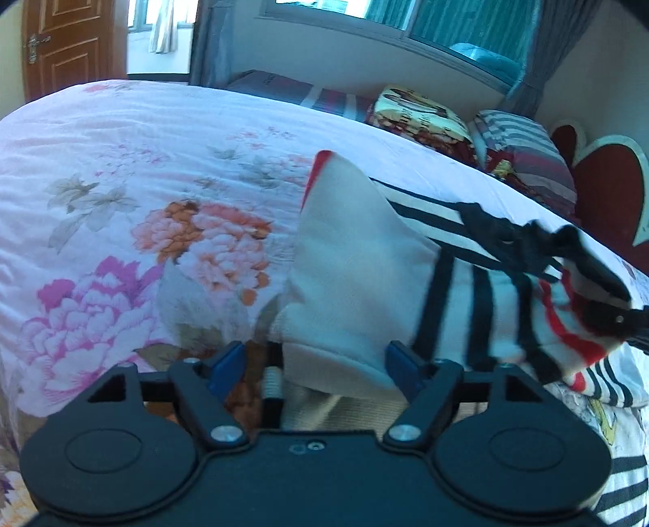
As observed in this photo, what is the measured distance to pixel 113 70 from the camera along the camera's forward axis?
57.28 inches

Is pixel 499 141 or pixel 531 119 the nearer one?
pixel 499 141

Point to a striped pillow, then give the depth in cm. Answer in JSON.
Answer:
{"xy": [524, 149], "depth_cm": 106.3}

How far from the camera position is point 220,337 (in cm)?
16.3

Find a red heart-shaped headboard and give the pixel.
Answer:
(609, 190)

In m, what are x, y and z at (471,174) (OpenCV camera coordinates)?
(0.250, -0.164, 0.427)

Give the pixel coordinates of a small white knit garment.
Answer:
(357, 259)

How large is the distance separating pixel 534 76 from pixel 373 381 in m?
2.061

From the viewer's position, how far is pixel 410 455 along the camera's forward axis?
2.08 inches

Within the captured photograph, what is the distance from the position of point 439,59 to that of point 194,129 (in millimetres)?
1712

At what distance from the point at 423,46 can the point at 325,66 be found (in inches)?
23.59

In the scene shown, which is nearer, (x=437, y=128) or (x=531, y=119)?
(x=437, y=128)

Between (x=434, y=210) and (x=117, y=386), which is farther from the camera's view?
(x=434, y=210)

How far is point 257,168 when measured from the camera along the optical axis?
0.952 ft

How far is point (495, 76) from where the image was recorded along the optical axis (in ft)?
4.348

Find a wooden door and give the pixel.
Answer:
(69, 41)

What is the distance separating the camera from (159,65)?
2.421 meters

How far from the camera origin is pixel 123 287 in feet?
0.541

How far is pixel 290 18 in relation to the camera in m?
1.274

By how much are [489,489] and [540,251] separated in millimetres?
373

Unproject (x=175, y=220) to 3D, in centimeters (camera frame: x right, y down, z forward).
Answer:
(-11.0, -4.2, 21.5)

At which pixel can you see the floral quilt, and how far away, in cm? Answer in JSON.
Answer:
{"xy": [142, 162], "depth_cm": 25.6}
